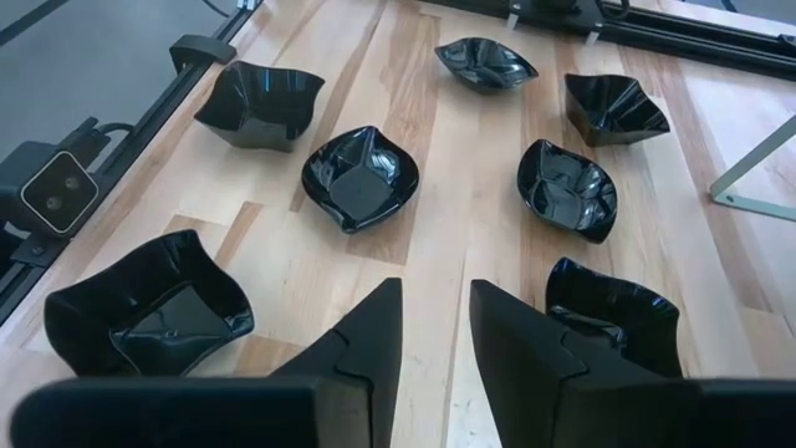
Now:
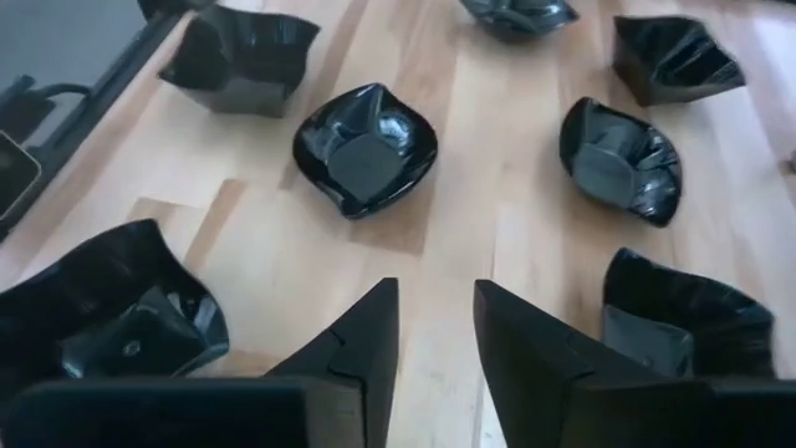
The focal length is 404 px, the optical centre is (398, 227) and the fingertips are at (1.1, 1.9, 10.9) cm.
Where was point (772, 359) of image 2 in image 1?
[677, 348]
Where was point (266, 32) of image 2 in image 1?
[281, 84]
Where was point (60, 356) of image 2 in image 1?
[111, 338]
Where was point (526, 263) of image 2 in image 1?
[491, 271]
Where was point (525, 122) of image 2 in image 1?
[491, 158]
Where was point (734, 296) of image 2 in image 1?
[656, 298]
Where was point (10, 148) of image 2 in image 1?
[79, 173]
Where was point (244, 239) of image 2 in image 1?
[260, 250]
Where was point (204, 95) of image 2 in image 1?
[227, 133]
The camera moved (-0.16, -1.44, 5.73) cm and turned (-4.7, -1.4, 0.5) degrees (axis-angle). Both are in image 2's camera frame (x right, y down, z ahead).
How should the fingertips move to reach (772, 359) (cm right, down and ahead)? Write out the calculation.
Same point in image 1: (677, 348)
Lens distortion: small
With the camera's turn undone = (677, 348) rotated by (4.7, 1.4, -0.5) degrees = (687, 312)
Shift in x = 687 - 772 = -85 px
Pixels from centre = 687 - 398 = 289 px
Depth = (focal length · move right - pixels from centre · move ahead) / shift = (404 · (-0.16) - 289 · 5.73) / (-85) = (-64.64 - 1655.97) / (-85) = -1720.61 / (-85) = 20.2 cm
Right of the camera ≈ 18.9 cm
Down from the camera ≈ 6.7 cm
From the fingertips = (right, down, depth) - fingertips = (18.9, 6.7, 20.2) - (1.1, 1.9, 10.9) = (17.8, 4.8, 9.3) cm
Between the fingers? no
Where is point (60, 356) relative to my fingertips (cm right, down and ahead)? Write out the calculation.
Same point in image 1: (111, 338)
Lens distortion: small
With the camera's turn undone = (111, 338) rotated by (4.7, 1.4, -0.5) degrees = (132, 304)
Shift in x = 132 - 60 = 72 px
Pixels from centre = 132 - 398 = -266 px
Depth = (focal length · move right - pixels from centre · move ahead) / shift = (404 · (-0.16) - (-266) · 5.73) / 72 = (-64.64 - (-1524.18)) / 72 = 1459.54 / 72 = 20.3 cm
Right of the camera ≈ -17.2 cm
Down from the camera ≈ 6.6 cm
From the fingertips = (right, down, depth) - fingertips = (-17.2, 6.6, 20.3) - (1.1, 1.9, 10.9) = (-18.3, 4.7, 9.4) cm
Between the fingers? no
